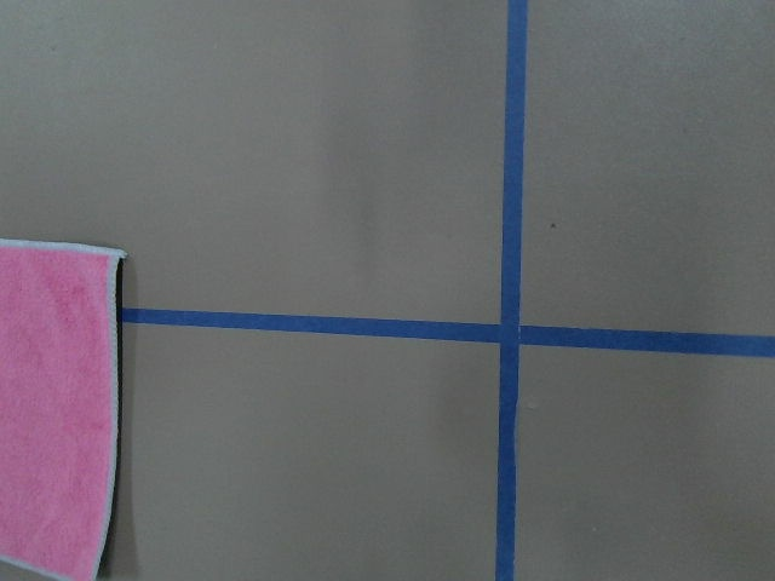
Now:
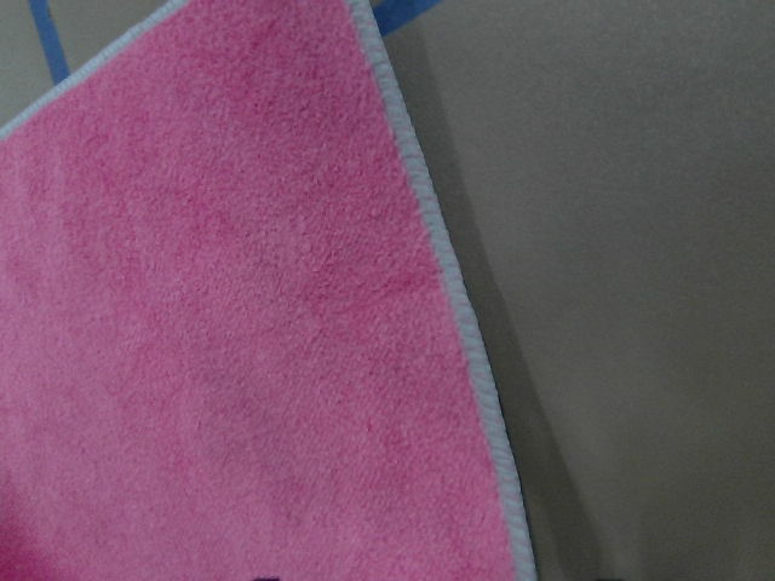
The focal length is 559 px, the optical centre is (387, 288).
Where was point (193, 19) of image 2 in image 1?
[52, 261]
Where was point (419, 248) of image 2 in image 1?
[107, 417]
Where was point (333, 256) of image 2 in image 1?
[77, 400]
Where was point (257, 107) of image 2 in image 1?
[66, 320]
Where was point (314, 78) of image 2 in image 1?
[91, 324]
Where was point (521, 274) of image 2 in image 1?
[139, 444]
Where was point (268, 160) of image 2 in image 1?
[64, 344]
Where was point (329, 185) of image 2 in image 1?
[84, 371]
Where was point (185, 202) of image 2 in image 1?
[26, 339]
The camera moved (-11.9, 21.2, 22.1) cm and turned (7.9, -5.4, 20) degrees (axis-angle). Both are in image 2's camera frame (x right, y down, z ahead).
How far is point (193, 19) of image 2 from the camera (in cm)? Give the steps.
In image 1: (52, 261)
Lens distortion: small
Corrected for the turn = (52, 261) rotated by (-7.9, 5.4, -20) degrees = (138, 440)
Parallax in y = 440 - 19 = 421 px
Pixels from centre = 440 - 288 = 152 px
Depth = (focal length * move down - pixels from centre * move ahead) / parallax = (559 * 21.2 - 152 * 22.1) / 421 = (11850.8 - 3359.2) / 421 = 8491.6 / 421 = 20.2 cm
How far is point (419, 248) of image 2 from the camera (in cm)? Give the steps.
In image 1: (107, 417)
Lens distortion: small
Corrected for the turn = (107, 417) rotated by (-7.9, 5.4, -20) degrees = (231, 575)
Parallax in y = 575 - 248 = 327 px
Pixels from centre = 575 - 288 = 287 px
Depth = (focal length * move down - pixels from centre * move ahead) / parallax = (559 * 21.2 - 287 * 22.1) / 327 = (11850.8 - 6342.7) / 327 = 5508.1 / 327 = 16.8 cm
